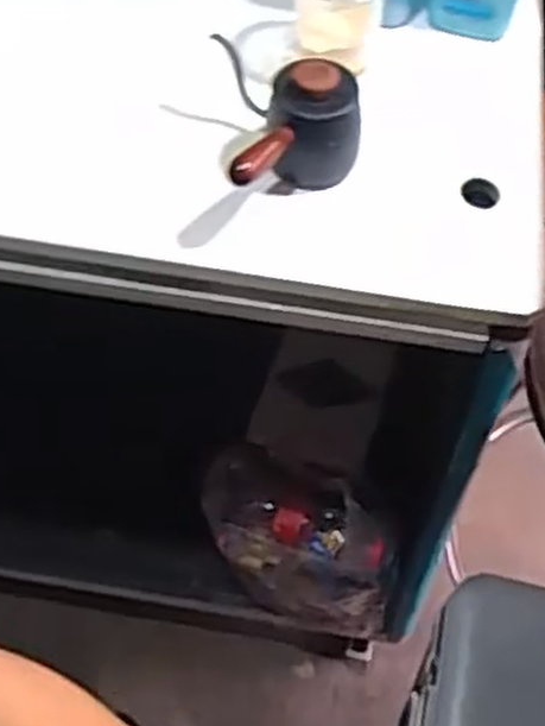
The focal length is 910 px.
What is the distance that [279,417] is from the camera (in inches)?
44.23

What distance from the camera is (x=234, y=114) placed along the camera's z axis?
2.412 ft

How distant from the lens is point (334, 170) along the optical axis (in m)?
0.69

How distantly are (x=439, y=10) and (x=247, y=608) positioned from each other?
82.3 centimetres

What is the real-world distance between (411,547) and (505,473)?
298mm

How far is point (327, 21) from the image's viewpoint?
2.561ft

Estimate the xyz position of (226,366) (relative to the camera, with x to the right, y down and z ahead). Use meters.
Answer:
(-0.054, 0.000, 1.113)

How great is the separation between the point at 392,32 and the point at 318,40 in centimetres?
9.6

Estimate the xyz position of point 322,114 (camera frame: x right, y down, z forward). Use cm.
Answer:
(3.8, -18.8, 66.9)

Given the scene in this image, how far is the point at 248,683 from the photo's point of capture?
1.40 metres

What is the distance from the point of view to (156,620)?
1394mm

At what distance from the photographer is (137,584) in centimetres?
128.7

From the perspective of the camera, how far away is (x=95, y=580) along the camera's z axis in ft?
4.25

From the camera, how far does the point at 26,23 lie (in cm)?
101.0

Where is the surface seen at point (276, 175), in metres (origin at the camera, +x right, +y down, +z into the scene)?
(0.003, -0.148, 0.702)
